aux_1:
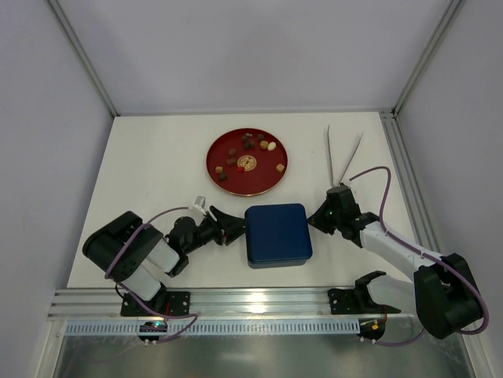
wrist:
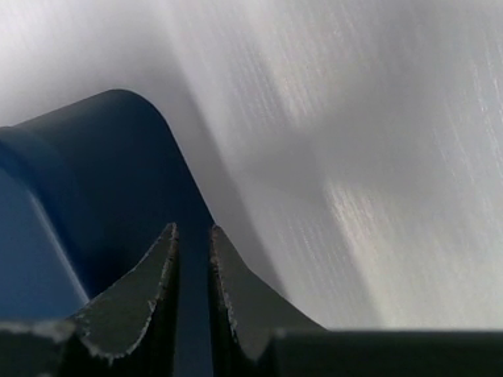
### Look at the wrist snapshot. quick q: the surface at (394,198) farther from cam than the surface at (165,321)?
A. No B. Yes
B

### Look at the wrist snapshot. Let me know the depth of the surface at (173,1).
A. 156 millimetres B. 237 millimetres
A

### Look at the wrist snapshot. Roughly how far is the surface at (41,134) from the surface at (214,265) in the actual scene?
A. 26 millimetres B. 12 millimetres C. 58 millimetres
C

